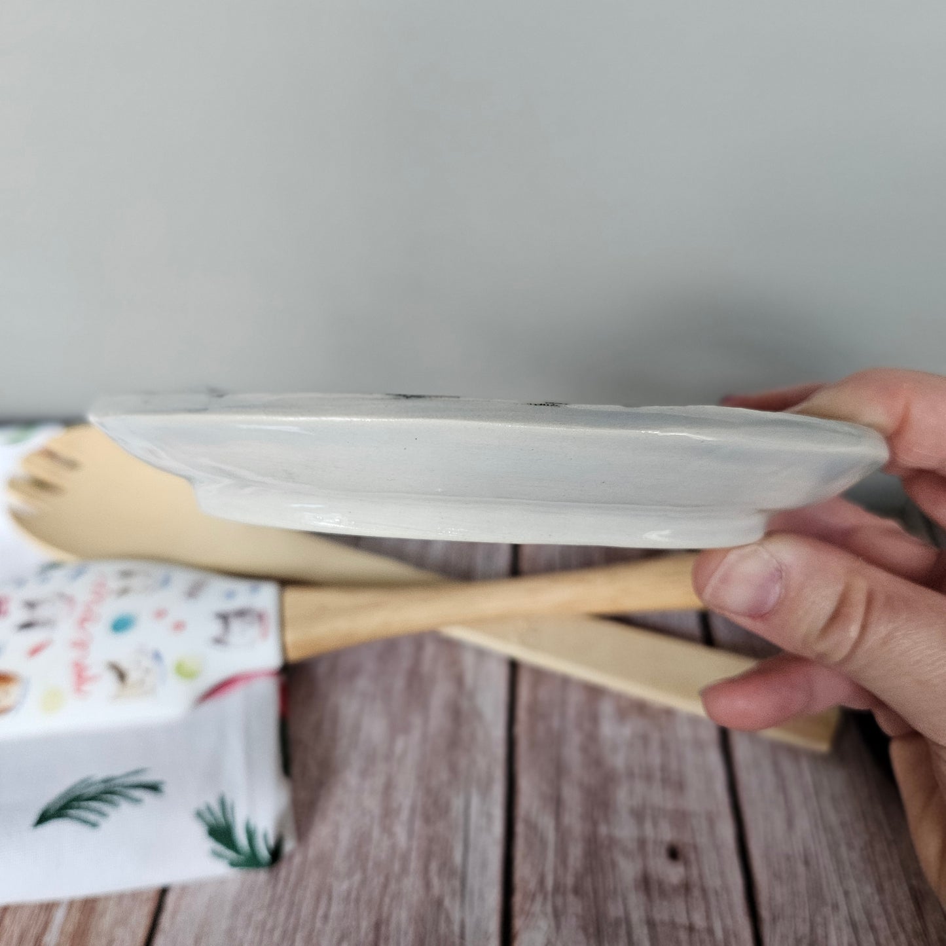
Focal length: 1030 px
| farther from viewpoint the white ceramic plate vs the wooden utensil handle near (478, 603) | The wooden utensil handle. |
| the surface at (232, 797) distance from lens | 0.27m. |
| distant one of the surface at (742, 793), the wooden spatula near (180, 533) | The wooden spatula near (180, 533). |
